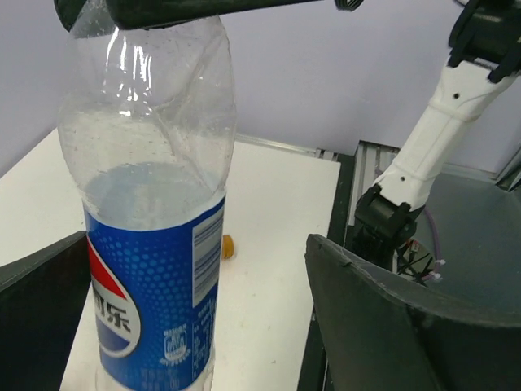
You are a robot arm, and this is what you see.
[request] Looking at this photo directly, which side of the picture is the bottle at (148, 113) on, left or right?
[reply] left
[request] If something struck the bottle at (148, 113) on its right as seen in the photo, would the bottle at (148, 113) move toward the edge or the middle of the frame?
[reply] the edge
